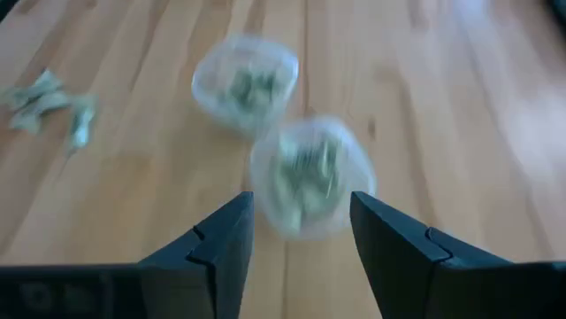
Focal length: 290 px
Which of point x=372, y=73 and point x=281, y=135 is at the greater distance from the camera?
A: point x=372, y=73 B: point x=281, y=135
Answer: A
Quick one: how much further out is point x=99, y=221 than point x=227, y=218?
A: 16.2cm B: 23.5cm C: 34.0cm D: 11.2cm
Answer: A
So which is further, point x=264, y=170 or point x=516, y=190?
A: point x=516, y=190 B: point x=264, y=170
Answer: A
